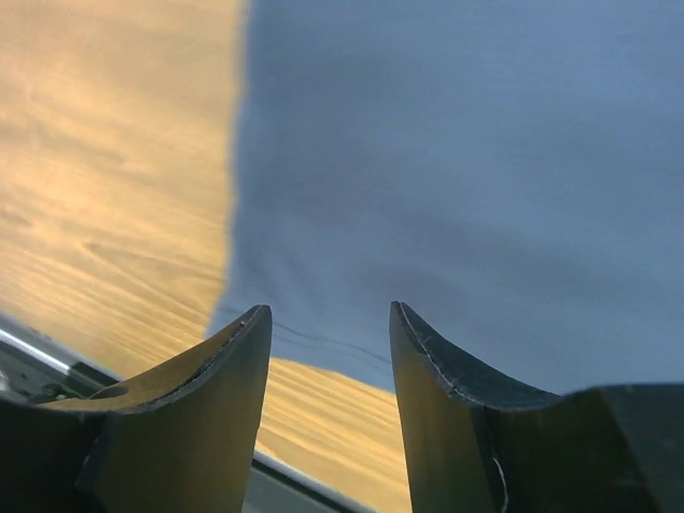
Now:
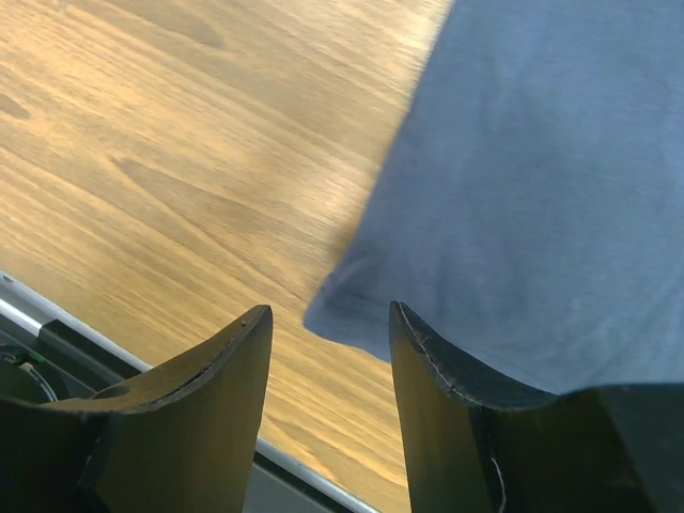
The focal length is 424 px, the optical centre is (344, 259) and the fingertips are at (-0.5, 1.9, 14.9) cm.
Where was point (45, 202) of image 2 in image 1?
[52, 279]
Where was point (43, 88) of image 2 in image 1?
[36, 205]
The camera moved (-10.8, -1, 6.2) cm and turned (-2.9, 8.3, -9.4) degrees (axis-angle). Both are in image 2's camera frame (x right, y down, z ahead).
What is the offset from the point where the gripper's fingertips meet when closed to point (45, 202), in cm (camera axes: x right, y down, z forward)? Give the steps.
In image 1: (52, 279)
Lens distortion: small
With the camera's turn undone = (52, 279) rotated by (2.9, -8.3, 9.4) degrees = (-47, 199)
Shift in x = -47 - 45 = -92 px
Pixels from centre = -47 - 344 = -391 px
Depth = (focal length × move right - pixels from centre × move ahead) / shift = (424 × (-10.8) - (-391) × 6.2) / (-92) = (-4579.2 - (-2424.2)) / (-92) = -2155 / (-92) = 23.4 cm
Right of the camera ≈ -16.7 cm
Down from the camera ≈ -3.2 cm
From the fingertips = (right, down, depth) - fingertips = (-16.7, -3.2, 23.4) - (-0.5, 1.9, 14.9) = (-16.2, -5.1, 8.5) cm
Is that point where the fingertips would close? no
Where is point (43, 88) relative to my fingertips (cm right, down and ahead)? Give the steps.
In image 1: (36, 205)
Lens distortion: small
With the camera's turn undone = (36, 205) rotated by (2.9, -8.3, 9.4) degrees = (-56, 112)
Shift in x = -56 - 43 = -99 px
Pixels from centre = -56 - 344 = -400 px
Depth = (focal length × move right - pixels from centre × move ahead) / shift = (424 × (-10.8) - (-400) × 6.2) / (-99) = (-4579.2 - (-2480)) / (-99) = -2099.2 / (-99) = 21.2 cm
Right of the camera ≈ -15.3 cm
Down from the camera ≈ -8.7 cm
From the fingertips = (right, down, depth) - fingertips = (-15.3, -8.7, 21.2) - (-0.5, 1.9, 14.9) = (-14.8, -10.6, 6.3) cm
Is that point where the fingertips would close? no
